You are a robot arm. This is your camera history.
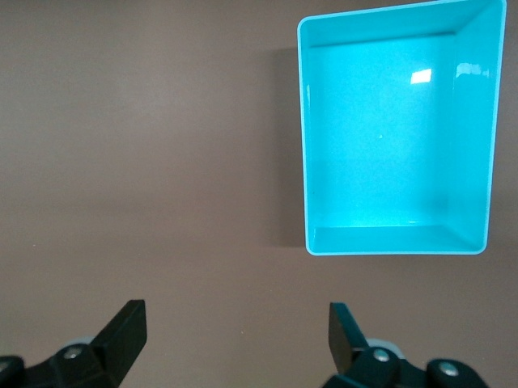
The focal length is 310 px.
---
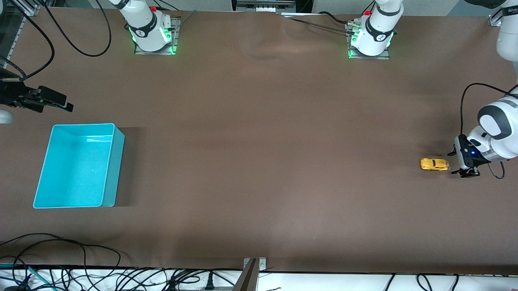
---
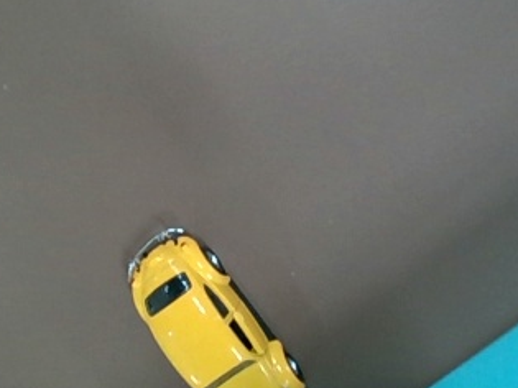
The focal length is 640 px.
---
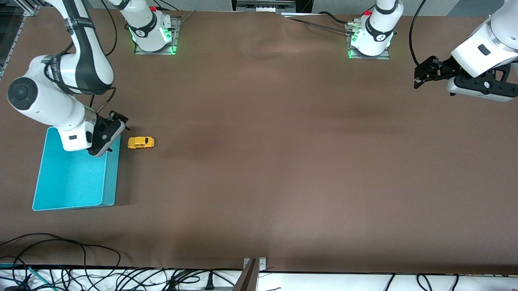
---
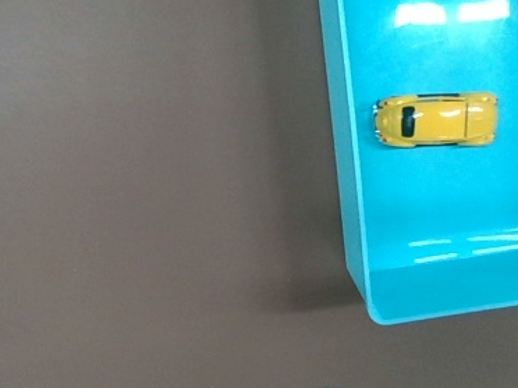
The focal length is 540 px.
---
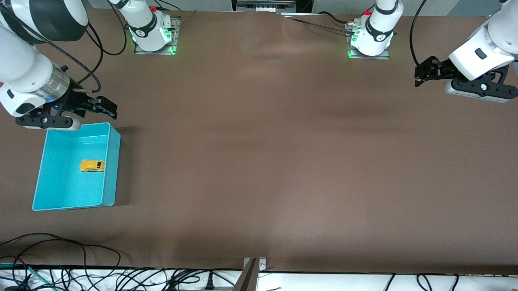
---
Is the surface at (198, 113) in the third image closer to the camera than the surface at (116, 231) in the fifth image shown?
Yes.
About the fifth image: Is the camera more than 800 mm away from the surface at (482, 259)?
No.
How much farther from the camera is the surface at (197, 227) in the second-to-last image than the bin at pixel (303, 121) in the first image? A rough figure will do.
92 mm.
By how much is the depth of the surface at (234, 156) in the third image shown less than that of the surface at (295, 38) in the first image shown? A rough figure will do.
166 mm.
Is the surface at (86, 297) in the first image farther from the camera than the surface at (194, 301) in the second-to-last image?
Yes.
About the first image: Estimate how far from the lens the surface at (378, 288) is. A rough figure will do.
553 mm.
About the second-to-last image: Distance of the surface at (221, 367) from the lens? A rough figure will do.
534 mm.
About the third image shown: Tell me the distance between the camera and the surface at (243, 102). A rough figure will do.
322 mm.
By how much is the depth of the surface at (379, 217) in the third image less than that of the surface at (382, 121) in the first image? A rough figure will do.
172 mm.
